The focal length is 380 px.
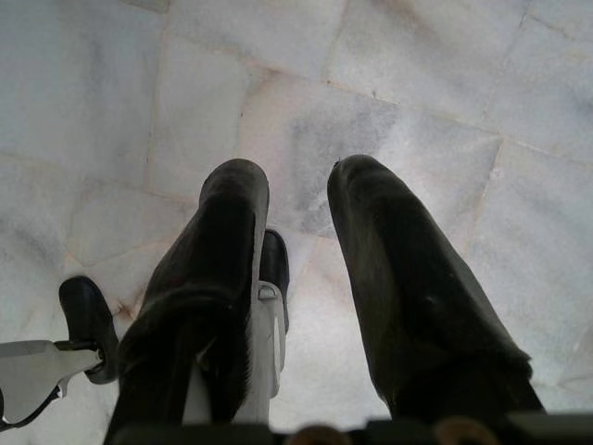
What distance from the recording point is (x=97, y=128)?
2.029 feet

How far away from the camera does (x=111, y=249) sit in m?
0.634

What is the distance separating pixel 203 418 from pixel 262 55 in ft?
1.984

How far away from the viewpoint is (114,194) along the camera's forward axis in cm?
62.6

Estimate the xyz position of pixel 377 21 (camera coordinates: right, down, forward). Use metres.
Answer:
(0.130, -0.311, 0.599)

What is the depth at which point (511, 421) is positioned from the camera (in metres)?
0.061

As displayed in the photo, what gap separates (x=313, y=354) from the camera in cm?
64.8

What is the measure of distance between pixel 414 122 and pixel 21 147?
65.1 cm

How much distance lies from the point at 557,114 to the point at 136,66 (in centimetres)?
69.8

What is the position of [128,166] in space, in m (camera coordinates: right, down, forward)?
(-0.280, -0.083, 0.623)

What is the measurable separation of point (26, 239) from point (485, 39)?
0.833 metres

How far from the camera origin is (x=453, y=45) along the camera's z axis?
607mm

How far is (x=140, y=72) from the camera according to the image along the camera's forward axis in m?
0.611

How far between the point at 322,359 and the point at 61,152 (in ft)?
1.845

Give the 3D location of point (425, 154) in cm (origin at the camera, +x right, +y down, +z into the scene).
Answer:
(21.3, -10.2, 61.8)

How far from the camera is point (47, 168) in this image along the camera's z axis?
0.624m

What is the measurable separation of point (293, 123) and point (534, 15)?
1.407 feet

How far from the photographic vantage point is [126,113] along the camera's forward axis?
61.6 cm
